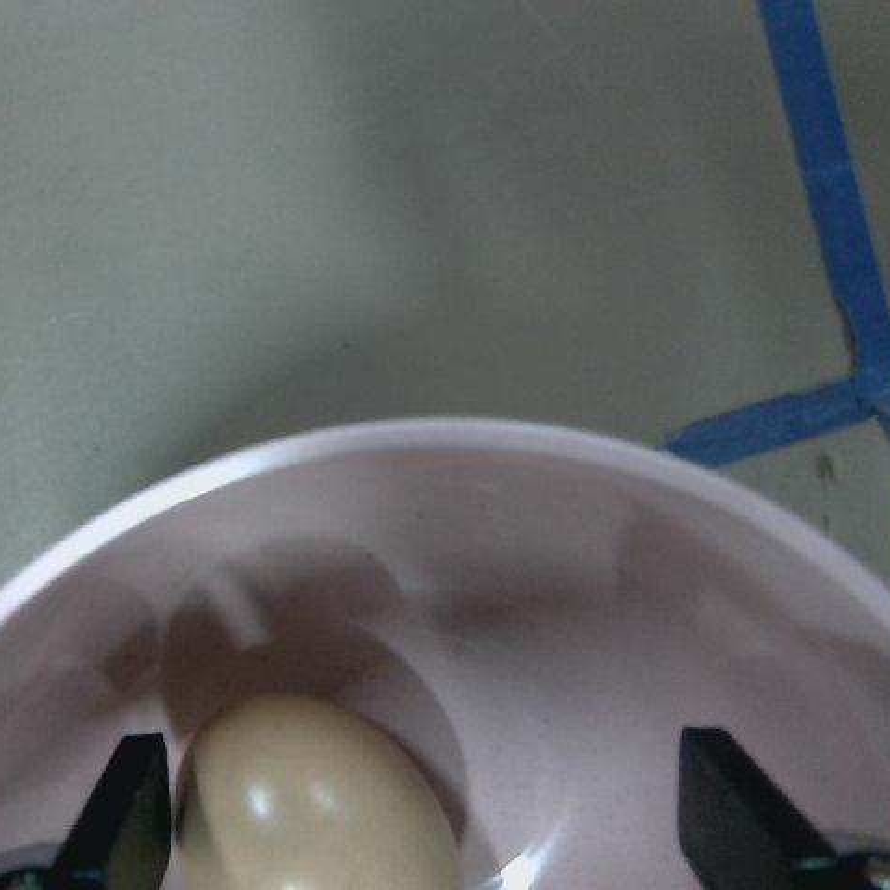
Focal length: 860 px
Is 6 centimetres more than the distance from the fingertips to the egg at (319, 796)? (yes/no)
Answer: Yes.
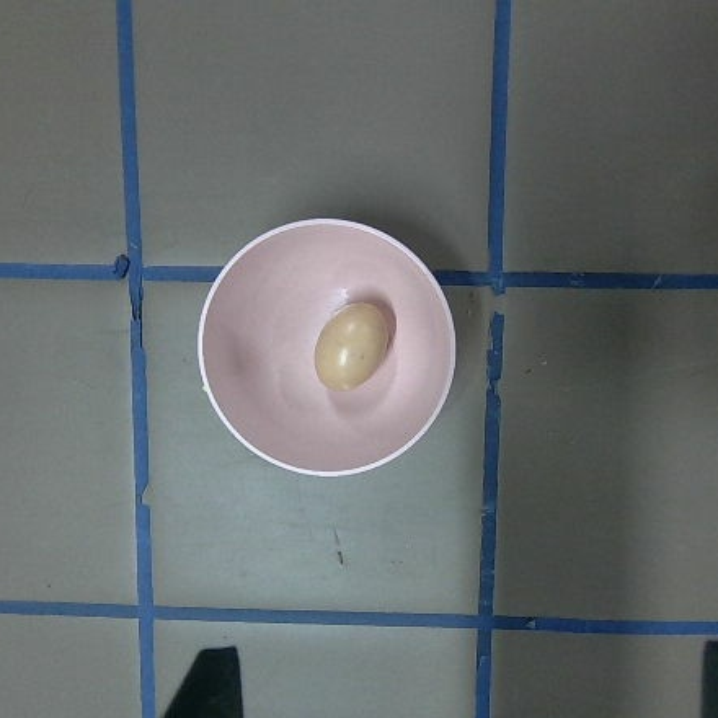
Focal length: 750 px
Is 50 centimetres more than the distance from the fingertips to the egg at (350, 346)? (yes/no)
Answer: Yes.
